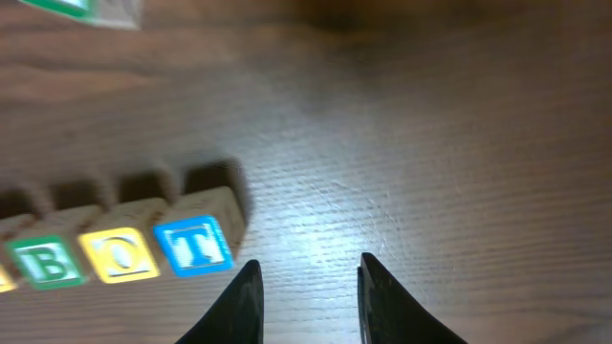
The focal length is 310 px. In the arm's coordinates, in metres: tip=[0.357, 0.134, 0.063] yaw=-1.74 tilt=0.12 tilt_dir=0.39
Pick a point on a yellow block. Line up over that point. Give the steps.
Yellow block: at (116, 247)
Spot straight below the gripper: (312, 194)
Gap right in the image ≈ -0.091 m
Gap up in the image ≈ -0.019 m
Image right, in the arm's axes = (cos(yaw), sin(yaw)) = (cos(-1.74), sin(-1.74)) = (-0.168, -0.986)
Image up, in the arm's axes = (-sin(yaw), cos(yaw)) = (0.986, -0.168)
Move = gap right × image right + gap up × image up = -0.091 × (-0.168, -0.986) + (-0.019) × (0.986, -0.168) = (-0.003, 0.093) m
Goal = tip + move = (0.357, 0.134) + (-0.003, 0.093) = (0.354, 0.227) m
Distance to move = √((-0.003)² + 0.093²) = 0.093 m
Lined up before moving (within 0.02 m)? 0.093 ≥ 0.02, so no
